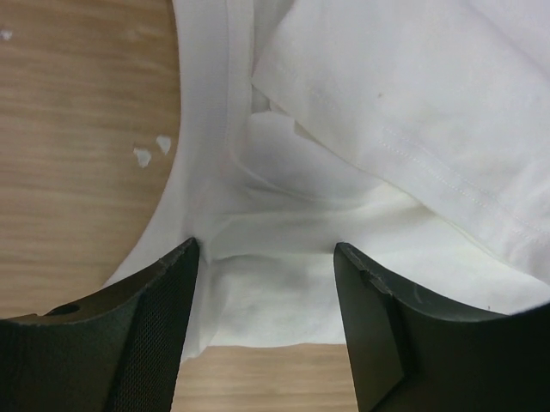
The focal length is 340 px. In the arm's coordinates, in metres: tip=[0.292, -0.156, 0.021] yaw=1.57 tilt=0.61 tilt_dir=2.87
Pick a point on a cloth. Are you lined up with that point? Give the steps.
Cloth: pixel (284, 175)
Where the gripper would land if it went straight down: (266, 244)
Error right in the image: about 0.008 m
Error up in the image: about 0.032 m
Image right, in the arm's axes = (cos(yaw), sin(yaw)) = (cos(1.57), sin(1.57)) = (0.001, 1.000)
Image up, in the arm's axes = (-sin(yaw), cos(yaw)) = (-1.000, 0.001)
Move = error right * image right + error up * image up = 0.008 * (0.001, 1.000) + 0.032 * (-1.000, 0.001) = (-0.032, 0.008) m
Goal = tip + move = (0.292, -0.156) + (-0.032, 0.008) = (0.260, -0.148) m
Distance to move = sqrt((-0.032)^2 + 0.008^2) = 0.033 m
Lined up (within 0.02 m)? 0.033 >= 0.02, so no
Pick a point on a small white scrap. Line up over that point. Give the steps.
Small white scrap: pixel (163, 141)
Where the gripper would land if it went straight down: (266, 244)
Error right in the image: about -0.041 m
Error up in the image: about 0.047 m
Image right, in the arm's axes = (cos(yaw), sin(yaw)) = (cos(1.57), sin(1.57)) = (0.001, 1.000)
Image up, in the arm's axes = (-sin(yaw), cos(yaw)) = (-1.000, 0.001)
Move = error right * image right + error up * image up = -0.041 * (0.001, 1.000) + 0.047 * (-1.000, 0.001) = (-0.047, -0.041) m
Goal = tip + move = (0.292, -0.156) + (-0.047, -0.041) = (0.245, -0.197) m
Distance to move = sqrt((-0.047)^2 + (-0.041)^2) = 0.062 m
Lined up before moving (within 0.02 m)? 0.062 >= 0.02, so no
